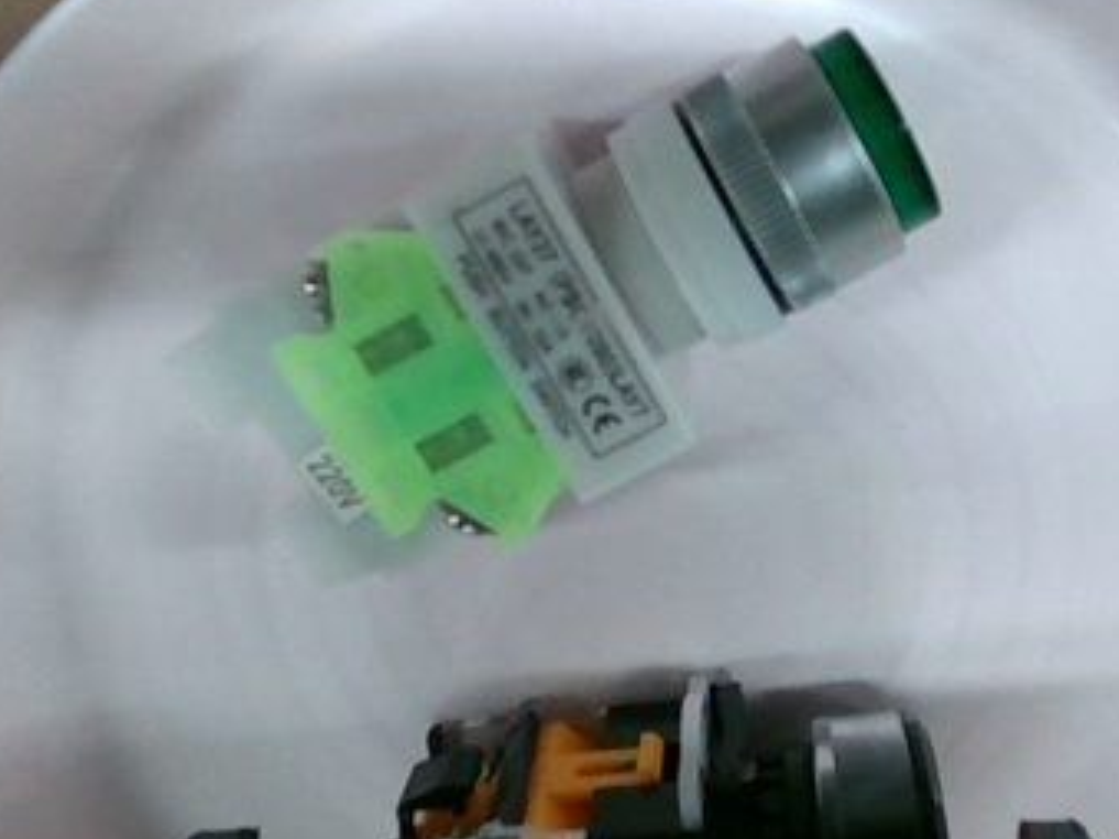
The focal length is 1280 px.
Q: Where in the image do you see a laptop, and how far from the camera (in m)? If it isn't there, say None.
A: None
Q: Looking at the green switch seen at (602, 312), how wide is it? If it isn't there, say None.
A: 0.036 m or so.
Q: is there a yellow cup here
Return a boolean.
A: false
